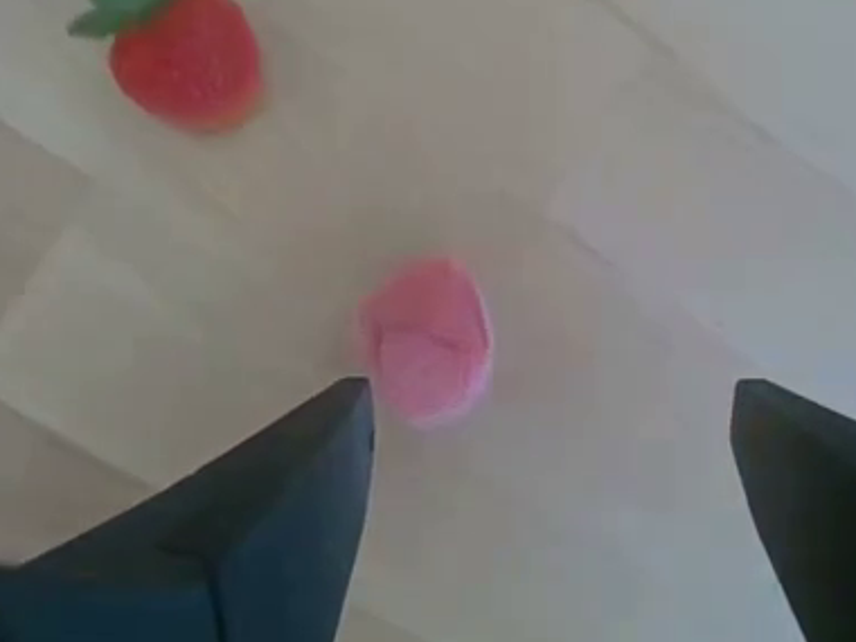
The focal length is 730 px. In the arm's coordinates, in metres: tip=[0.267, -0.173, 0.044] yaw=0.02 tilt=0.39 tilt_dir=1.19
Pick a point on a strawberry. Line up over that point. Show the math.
Strawberry: pixel (188, 48)
Going straight down, the gripper lands at: (497, 387)
Error right in the picture ≈ -0.064 m
Error up in the picture ≈ 0.068 m
Picture right, in the arm's axes = (cos(yaw), sin(yaw)) = (cos(0.02), sin(0.02)) = (1.000, 0.020)
Picture up, in the arm's axes = (-sin(yaw), cos(yaw)) = (-0.020, 1.000)
Move = error right × picture right + error up × picture up = -0.064 × (1.000, 0.020) + 0.068 × (-0.020, 1.000) = (-0.065, 0.067) m
Target = tip + move = (0.267, -0.173) + (-0.065, 0.067) = (0.202, -0.106) m
Length of the move = √((-0.065)² + 0.067²) = 0.093 m
Lined up before the move (within 0.02 m)? 0.093 ≥ 0.02, so no
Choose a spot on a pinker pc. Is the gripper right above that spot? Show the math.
Pinker pc: pixel (426, 339)
Going straight down, the gripper lands at: (497, 387)
Error right in the picture ≈ -0.017 m
Error up in the picture ≈ 0.011 m
Picture right, in the arm's axes = (cos(yaw), sin(yaw)) = (cos(0.02), sin(0.02)) = (1.000, 0.020)
Picture up, in the arm's axes = (-sin(yaw), cos(yaw)) = (-0.020, 1.000)
Move = error right × picture right + error up × picture up = -0.017 × (1.000, 0.020) + 0.011 × (-0.020, 1.000) = (-0.017, 0.011) m
Target = tip + move = (0.267, -0.173) + (-0.017, 0.011) = (0.250, -0.162) m
Length of the move = √((-0.017)² + 0.011²) = 0.02025 m
Lined up (within 0.02 m)? 0.02025 ≥ 0.02, so no
